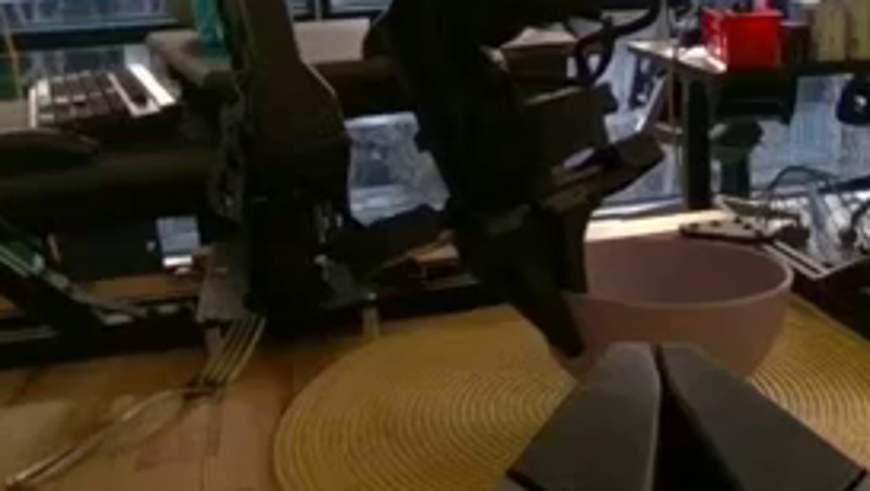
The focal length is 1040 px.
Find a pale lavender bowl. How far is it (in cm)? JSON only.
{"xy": [721, 314], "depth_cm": 52.5}
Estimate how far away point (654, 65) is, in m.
2.88
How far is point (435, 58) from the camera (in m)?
0.53
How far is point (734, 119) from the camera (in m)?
2.72
